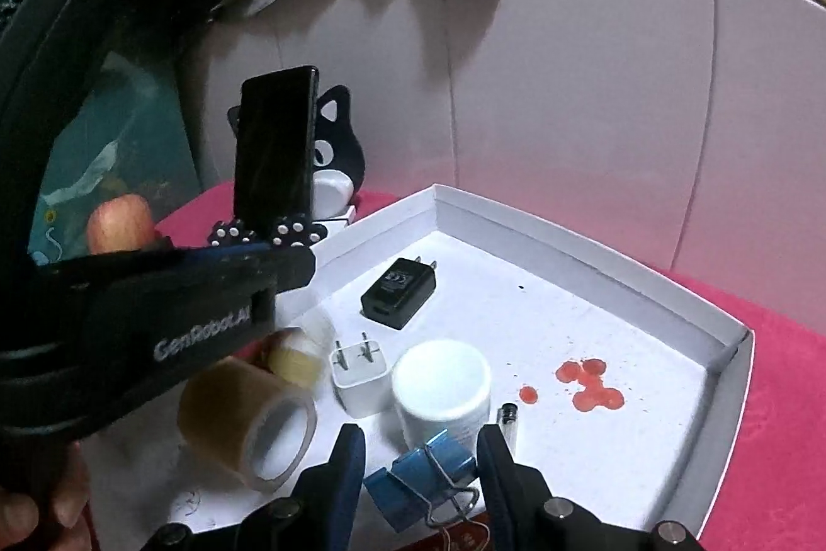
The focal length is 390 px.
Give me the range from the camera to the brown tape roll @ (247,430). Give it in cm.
14.0
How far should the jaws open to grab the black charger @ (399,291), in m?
0.031
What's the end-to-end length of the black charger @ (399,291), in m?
0.048
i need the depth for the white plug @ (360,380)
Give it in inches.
6.9
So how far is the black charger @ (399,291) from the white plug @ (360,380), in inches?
2.9
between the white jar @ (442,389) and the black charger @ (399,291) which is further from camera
black charger
